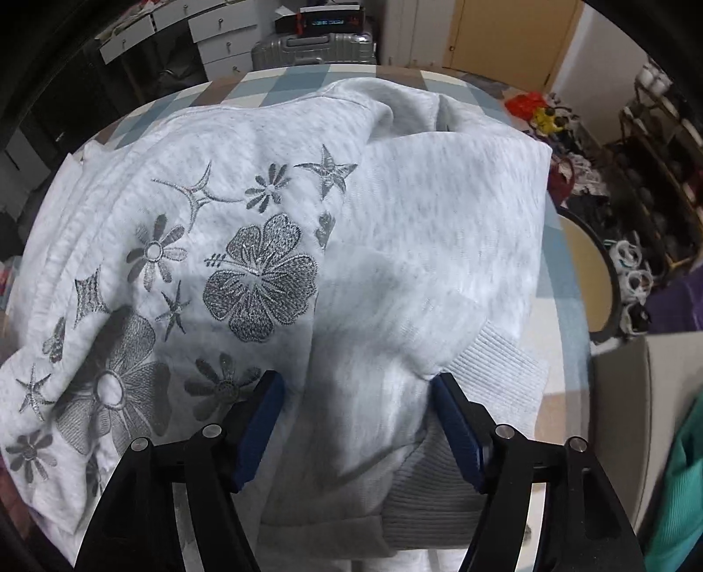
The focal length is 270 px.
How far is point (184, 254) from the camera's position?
4.08 inches

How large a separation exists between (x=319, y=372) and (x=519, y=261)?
11.5cm

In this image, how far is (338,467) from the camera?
9.2 cm

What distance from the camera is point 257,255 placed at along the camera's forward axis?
10.8cm

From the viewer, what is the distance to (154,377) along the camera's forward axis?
0.095m

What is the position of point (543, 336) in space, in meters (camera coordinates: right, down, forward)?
(0.115, 0.020, 0.140)

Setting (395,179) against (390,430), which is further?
(395,179)

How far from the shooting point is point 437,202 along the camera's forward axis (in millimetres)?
125

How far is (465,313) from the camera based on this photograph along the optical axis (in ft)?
0.352

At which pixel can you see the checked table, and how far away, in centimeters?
(281, 84), 23.8 centimeters

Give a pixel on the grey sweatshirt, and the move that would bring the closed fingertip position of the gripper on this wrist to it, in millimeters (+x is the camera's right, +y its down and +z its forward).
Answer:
[396,229], offset (16, -72, -6)

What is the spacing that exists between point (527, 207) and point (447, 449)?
0.133 meters

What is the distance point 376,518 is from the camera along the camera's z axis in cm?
8.4

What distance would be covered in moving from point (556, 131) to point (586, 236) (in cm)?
91.0

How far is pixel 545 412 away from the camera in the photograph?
124 mm

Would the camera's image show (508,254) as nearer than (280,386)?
No

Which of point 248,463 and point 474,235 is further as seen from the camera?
point 474,235

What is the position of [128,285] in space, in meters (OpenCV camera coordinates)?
(-0.111, -0.009, 0.095)

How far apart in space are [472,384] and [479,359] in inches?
0.45
